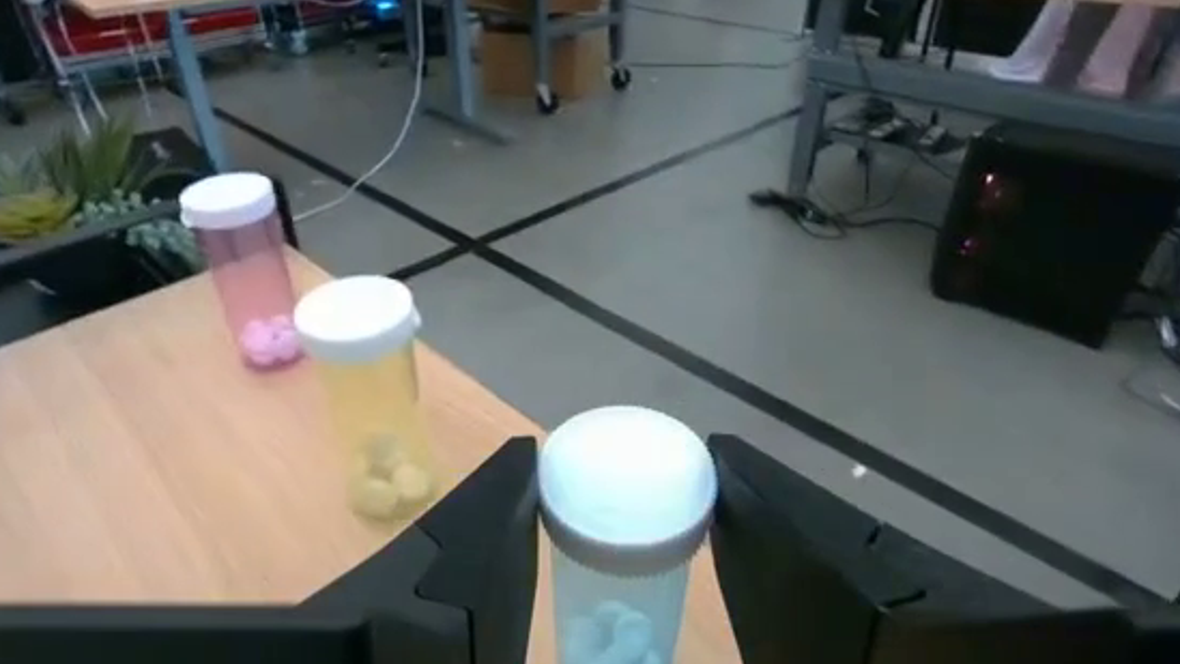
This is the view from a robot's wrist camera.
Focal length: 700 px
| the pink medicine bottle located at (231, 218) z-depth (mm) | 204 |
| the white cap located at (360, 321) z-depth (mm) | 153 |
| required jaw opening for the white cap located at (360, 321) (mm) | 25 |
